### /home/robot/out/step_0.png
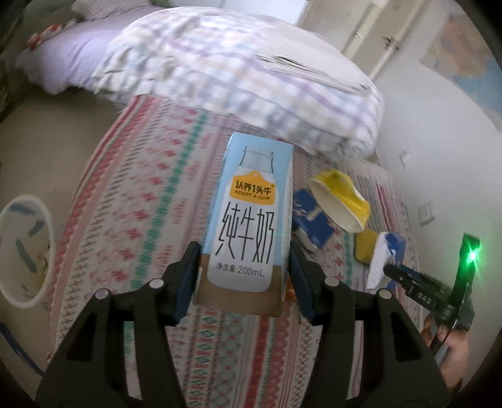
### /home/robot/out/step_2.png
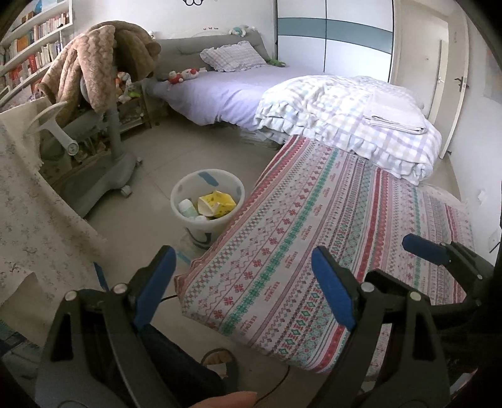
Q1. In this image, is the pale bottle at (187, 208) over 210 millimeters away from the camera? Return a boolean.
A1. true

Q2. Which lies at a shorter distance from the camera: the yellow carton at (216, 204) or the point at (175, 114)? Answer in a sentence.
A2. Between the yellow carton at (216, 204) and the point at (175, 114), the one more in the foreground is the yellow carton at (216, 204).

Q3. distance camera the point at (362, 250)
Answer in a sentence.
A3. The picture puts the point at (362, 250) at a depth of 315 millimeters.

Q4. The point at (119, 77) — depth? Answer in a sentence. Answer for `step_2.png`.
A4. The point at (119, 77) lies at roughly 1213 millimeters from the camera.

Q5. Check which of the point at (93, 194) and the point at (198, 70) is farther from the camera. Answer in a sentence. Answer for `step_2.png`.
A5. Out of the point at (93, 194) and the point at (198, 70), the one further from the camera is the point at (198, 70).

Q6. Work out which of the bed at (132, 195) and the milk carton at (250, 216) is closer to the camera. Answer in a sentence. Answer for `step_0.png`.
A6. Of the bed at (132, 195) and the milk carton at (250, 216), the shallower in depth is the milk carton.

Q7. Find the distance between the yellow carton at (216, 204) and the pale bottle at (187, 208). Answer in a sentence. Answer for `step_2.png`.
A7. The direct distance between the yellow carton at (216, 204) and the pale bottle at (187, 208) works out to 88 millimeters.

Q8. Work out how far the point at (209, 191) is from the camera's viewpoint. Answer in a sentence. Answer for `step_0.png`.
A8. The depth of the point at (209, 191) is 273 millimeters.

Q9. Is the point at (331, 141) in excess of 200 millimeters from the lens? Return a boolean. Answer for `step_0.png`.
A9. true

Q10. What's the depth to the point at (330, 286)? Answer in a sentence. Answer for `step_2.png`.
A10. The point at (330, 286) appears at a camera distance of 72 millimeters.

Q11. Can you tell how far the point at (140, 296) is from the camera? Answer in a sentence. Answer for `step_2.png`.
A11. The point at (140, 296) sits 63 millimeters from the camera.

